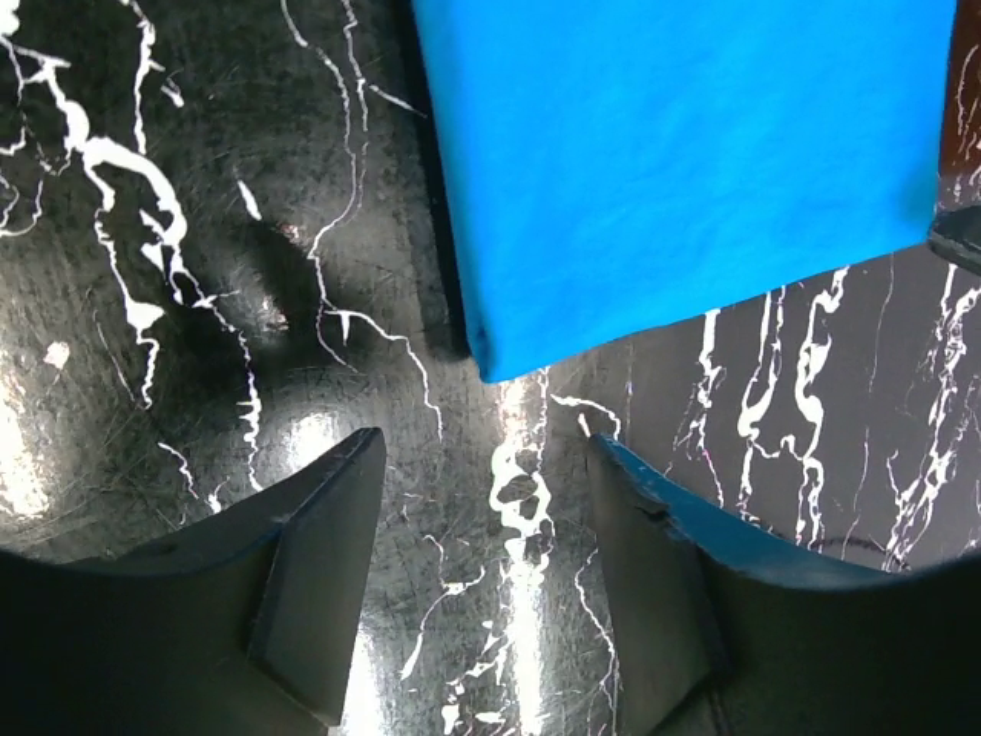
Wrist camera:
**Question:** Relative to the gripper, how far over to the left or right is the blue cloth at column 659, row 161?
(A) right: 57 millimeters (B) left: 57 millimeters
**Answer:** A

**Question:** How far ahead, along the approach direction, is the blue cloth from the gripper fingers?
(A) 99 millimeters (B) 62 millimeters
**Answer:** A

